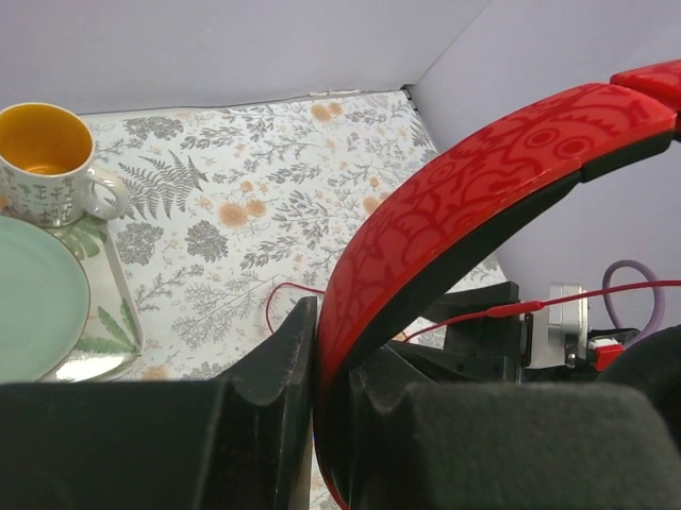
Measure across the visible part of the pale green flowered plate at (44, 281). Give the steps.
True size ~ 15.5 cm
Edges: (45, 232), (45, 373)
Size in the image = 373 - 232 = 141 px
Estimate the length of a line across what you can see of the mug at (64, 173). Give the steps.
True size ~ 13.1 cm
Edges: (64, 109), (64, 224)
Size in the image = 224 - 109 = 115 px
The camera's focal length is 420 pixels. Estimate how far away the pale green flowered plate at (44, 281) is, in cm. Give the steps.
Distance = focal length * true size / size in the image = 420 * 15.5 / 141 = 46.2 cm
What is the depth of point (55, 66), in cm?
49.2
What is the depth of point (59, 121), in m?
0.431
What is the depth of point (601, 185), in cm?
72.1
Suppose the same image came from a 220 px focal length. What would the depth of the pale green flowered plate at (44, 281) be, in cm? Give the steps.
Distance = focal length * true size / size in the image = 220 * 15.5 / 141 = 24.2 cm
